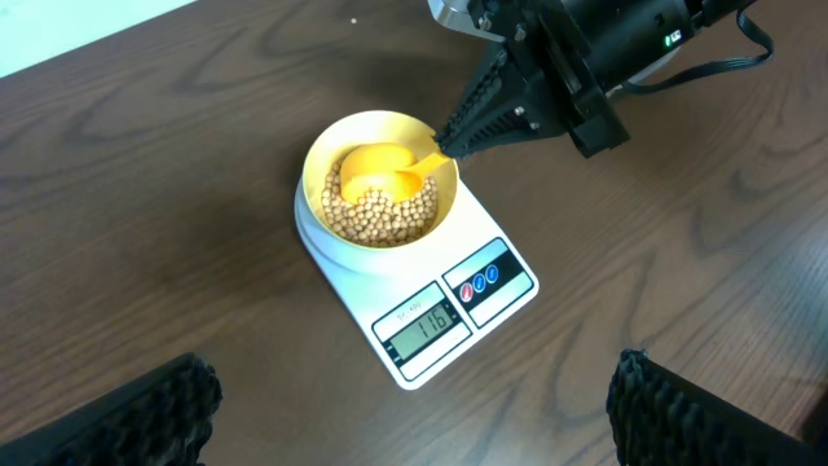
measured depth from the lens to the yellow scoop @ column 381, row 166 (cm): 32
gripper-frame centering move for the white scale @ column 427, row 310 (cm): 1 to the right; 14 down
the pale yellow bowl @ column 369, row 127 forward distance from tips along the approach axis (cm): 28
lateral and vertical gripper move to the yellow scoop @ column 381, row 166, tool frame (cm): 3 to the left; 2 down
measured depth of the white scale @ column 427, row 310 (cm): 35
